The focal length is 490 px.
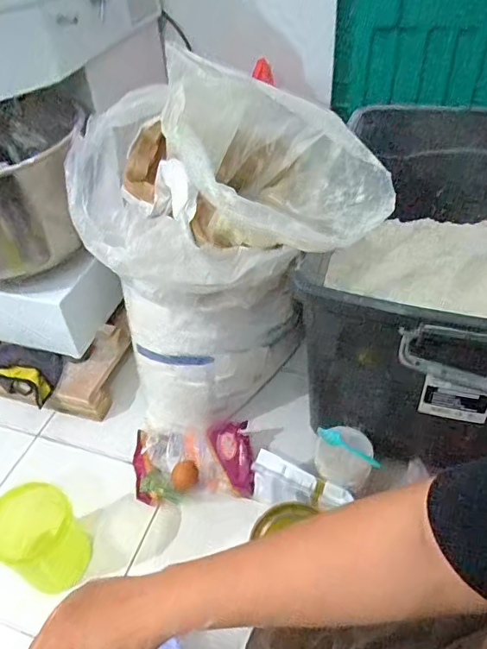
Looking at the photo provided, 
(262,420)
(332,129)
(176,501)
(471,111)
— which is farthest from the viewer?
(471,111)

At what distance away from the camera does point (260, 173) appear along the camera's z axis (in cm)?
75.1

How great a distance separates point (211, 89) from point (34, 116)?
47.6 centimetres

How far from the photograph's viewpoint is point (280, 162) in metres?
0.716

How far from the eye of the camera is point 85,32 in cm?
86.9

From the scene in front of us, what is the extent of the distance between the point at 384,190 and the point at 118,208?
13.66 inches

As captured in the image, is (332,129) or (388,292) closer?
(332,129)

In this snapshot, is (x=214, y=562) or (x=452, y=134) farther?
(x=452, y=134)

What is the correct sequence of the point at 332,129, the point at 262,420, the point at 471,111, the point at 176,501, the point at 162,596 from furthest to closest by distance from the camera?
the point at 471,111 > the point at 262,420 > the point at 176,501 > the point at 332,129 > the point at 162,596

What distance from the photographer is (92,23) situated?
0.850 metres

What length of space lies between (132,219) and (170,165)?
0.295 feet

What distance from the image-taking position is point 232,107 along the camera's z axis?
0.648 meters

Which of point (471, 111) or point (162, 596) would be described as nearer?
point (162, 596)

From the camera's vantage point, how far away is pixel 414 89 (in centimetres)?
96.9

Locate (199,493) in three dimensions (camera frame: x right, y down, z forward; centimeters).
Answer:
(-7.5, 29.2, 84.9)

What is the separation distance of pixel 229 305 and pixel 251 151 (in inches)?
9.09

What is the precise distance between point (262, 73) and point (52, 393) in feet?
2.398

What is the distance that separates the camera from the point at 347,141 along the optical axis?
626 millimetres

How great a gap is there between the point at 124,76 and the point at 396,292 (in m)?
0.753

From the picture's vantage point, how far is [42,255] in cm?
88.9

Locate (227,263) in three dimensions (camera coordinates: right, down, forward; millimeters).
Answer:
(-21, -80, 642)

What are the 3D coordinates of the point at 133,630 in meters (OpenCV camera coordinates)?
(-0.081, 0.226, 0.363)

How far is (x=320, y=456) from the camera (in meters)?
0.778
